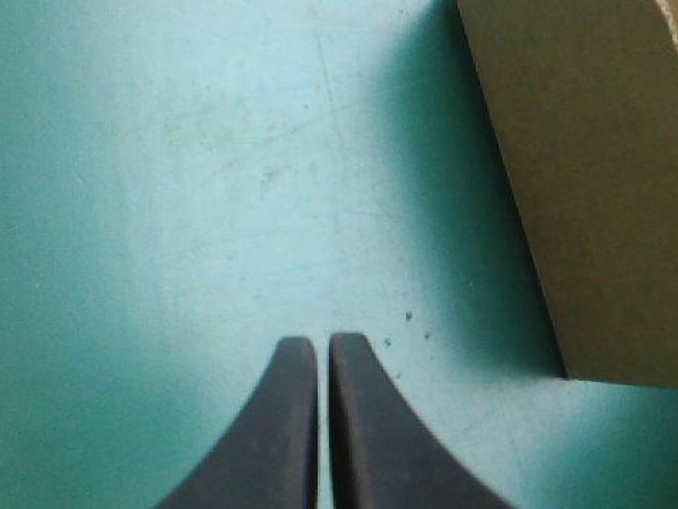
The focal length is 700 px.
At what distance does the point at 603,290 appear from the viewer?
0.266 meters

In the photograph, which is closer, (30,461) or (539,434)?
(30,461)

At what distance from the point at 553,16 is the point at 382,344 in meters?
0.139

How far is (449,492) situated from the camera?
75 mm

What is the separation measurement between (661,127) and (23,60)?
0.738ft

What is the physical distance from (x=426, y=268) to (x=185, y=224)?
3.93 inches

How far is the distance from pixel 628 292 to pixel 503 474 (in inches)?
3.48

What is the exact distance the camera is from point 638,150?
232 millimetres

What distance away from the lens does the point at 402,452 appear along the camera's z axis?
0.271 feet

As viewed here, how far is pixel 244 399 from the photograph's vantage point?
0.264 metres

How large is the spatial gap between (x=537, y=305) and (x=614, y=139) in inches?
3.53

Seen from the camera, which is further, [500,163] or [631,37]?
[500,163]

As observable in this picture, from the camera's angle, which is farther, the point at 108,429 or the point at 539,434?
the point at 539,434

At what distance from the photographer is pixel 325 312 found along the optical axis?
0.278 metres

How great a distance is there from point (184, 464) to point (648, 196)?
0.182m

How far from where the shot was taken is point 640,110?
227 mm

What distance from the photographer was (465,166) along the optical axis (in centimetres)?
30.8

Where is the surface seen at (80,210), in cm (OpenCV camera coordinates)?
(-9.5, -1.6, 25.7)

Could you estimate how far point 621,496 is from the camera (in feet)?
0.987

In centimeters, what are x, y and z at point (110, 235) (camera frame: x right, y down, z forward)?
(-8.5, -0.7, 25.9)

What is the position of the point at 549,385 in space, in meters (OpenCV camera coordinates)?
(0.087, 0.054, 0.301)
